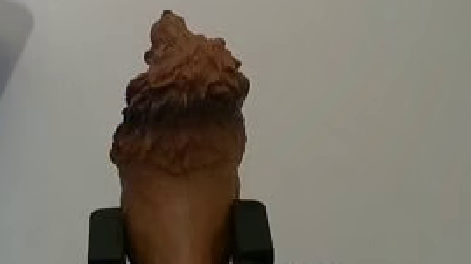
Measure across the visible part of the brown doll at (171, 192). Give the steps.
Actual span ≈ 2.8 cm
Edge pixels: (121, 188), (236, 199)
Span in the image = √((236 − 121)² + (199 − 188)²) = 116 px
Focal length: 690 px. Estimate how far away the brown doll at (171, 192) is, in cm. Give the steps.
Depth = focal length × actual span ÷ span in the image = 690 × 2.8 ÷ 116 = 16.7 cm
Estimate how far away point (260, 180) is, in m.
0.26
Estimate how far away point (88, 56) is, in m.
0.29
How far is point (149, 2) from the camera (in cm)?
32.4
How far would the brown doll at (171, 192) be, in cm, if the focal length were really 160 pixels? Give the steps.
Depth = focal length × actual span ÷ span in the image = 160 × 2.8 ÷ 116 = 3.9 cm
